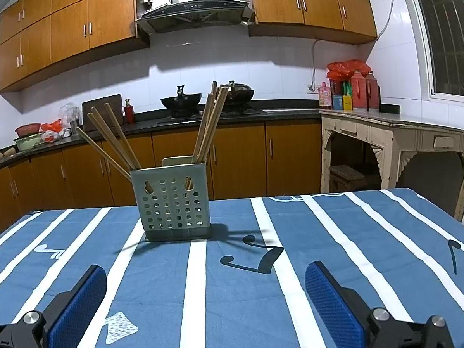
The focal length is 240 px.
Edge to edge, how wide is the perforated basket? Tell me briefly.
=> Something like 129 millimetres.
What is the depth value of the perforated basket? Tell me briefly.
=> 413 millimetres, roughly.
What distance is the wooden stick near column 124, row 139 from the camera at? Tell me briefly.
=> 372 millimetres or so.
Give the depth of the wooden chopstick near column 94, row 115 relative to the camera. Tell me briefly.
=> That's 336 millimetres.
